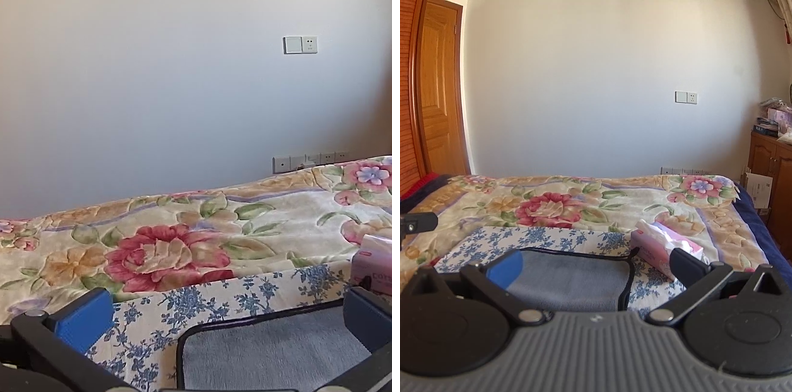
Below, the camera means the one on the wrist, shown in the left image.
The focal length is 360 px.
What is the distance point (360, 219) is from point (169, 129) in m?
1.127

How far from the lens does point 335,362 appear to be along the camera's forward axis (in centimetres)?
39.2

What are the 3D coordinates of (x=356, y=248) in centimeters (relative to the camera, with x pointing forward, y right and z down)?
(68.8, 33.0, 10.8)

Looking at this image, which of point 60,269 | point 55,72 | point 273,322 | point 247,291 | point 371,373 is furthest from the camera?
point 55,72

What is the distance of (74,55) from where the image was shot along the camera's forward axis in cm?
155.1

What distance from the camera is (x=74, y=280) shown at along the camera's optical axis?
2.345 ft

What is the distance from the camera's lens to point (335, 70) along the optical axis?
166.5 centimetres

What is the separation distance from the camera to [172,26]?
5.081ft

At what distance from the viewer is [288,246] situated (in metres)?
0.737

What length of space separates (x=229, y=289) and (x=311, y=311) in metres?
0.149

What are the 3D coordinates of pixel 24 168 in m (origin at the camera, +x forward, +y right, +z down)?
(1.715, -0.897, -0.148)

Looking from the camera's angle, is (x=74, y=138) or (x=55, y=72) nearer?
(x=55, y=72)

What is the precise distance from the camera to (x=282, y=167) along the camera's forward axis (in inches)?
71.92

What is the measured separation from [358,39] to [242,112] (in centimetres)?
74.5

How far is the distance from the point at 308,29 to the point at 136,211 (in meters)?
1.279

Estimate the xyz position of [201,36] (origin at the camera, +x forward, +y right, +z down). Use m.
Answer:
(1.576, 0.016, -0.749)

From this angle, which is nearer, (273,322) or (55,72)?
(273,322)

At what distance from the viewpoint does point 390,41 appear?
5.294 feet

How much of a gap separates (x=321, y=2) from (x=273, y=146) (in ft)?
2.615

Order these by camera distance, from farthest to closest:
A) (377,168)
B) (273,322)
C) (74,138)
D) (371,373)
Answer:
(74,138), (377,168), (273,322), (371,373)

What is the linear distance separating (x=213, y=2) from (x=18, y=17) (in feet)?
3.119

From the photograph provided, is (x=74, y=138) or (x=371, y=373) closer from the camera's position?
(x=371, y=373)

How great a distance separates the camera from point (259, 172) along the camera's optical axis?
5.997 ft
